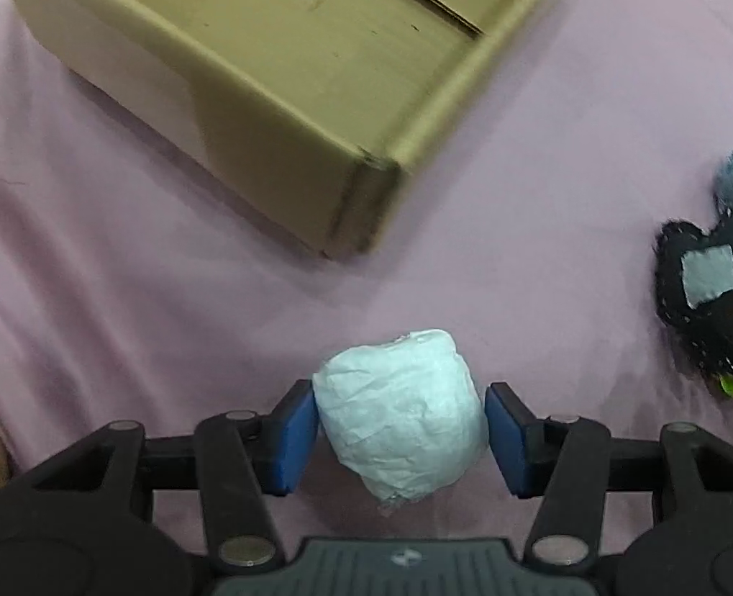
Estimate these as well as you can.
viewer distance to the pink bedsheet near (50, 232): 18cm
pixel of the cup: No cup in this image
